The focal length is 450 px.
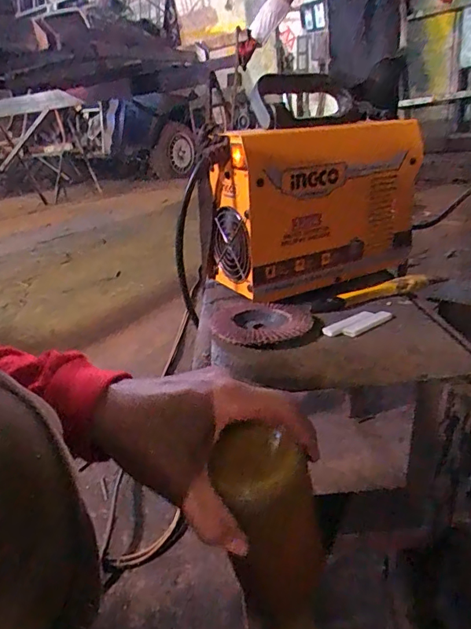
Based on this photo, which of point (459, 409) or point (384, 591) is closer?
point (459, 409)

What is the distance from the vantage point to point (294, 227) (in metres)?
0.489

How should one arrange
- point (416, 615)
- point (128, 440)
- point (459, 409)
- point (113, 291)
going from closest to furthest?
point (128, 440), point (459, 409), point (416, 615), point (113, 291)

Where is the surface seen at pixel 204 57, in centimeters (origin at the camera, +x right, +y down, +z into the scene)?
(-15.8, -131.3, 230.8)

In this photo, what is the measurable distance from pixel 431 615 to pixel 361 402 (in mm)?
352

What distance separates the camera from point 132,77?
2567 millimetres

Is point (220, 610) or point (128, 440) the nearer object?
point (128, 440)

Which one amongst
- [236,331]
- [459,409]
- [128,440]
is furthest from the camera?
[236,331]

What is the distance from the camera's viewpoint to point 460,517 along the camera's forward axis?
56.8 centimetres

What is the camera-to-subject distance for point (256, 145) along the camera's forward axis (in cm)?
44.8

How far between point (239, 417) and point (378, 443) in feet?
1.623

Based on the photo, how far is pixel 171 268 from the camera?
197.3 centimetres

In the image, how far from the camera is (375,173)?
0.520 m

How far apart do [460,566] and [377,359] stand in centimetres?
30.8

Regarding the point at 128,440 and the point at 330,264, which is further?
the point at 330,264

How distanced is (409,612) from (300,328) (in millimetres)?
321

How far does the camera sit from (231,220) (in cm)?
49.6

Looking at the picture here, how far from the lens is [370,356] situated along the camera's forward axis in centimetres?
38.4

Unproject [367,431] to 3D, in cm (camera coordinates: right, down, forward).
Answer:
(21.1, 18.7, 72.4)

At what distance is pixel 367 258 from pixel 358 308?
0.113m

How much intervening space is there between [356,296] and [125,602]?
0.422 meters

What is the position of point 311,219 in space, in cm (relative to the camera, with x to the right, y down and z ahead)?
(8.2, -10.2, 48.8)

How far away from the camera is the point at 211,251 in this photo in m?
0.560
